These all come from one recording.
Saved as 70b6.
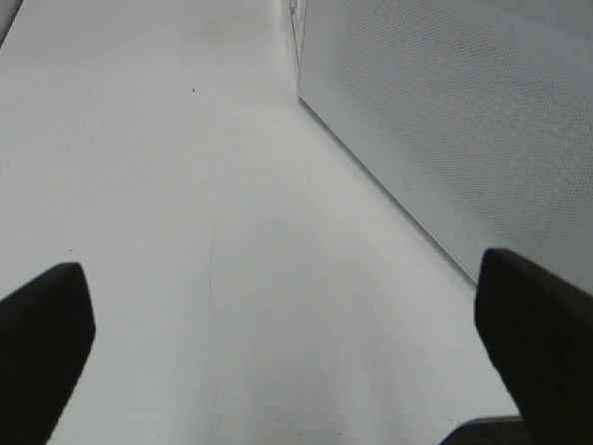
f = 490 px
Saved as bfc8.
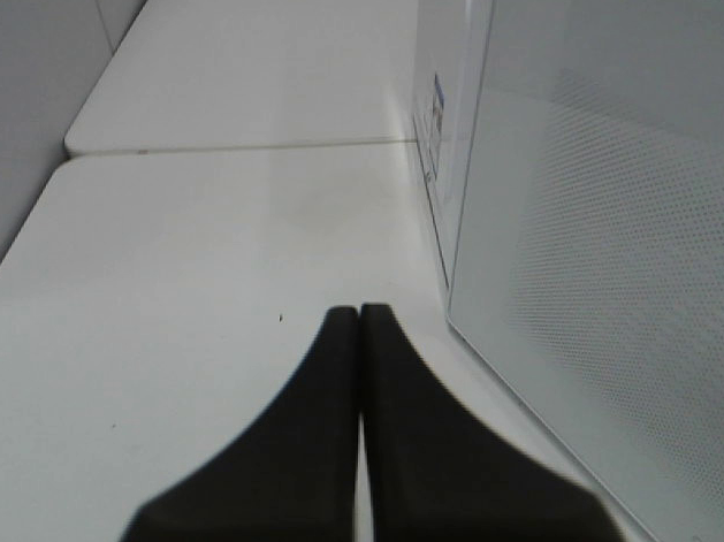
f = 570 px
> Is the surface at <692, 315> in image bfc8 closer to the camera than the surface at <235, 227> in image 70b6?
yes
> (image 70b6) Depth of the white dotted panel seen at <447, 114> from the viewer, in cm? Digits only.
34.1
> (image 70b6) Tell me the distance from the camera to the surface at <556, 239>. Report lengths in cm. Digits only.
29.9
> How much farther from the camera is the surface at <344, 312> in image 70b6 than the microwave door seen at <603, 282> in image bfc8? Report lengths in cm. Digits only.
13.2
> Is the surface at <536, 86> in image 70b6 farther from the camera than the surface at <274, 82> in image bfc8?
no
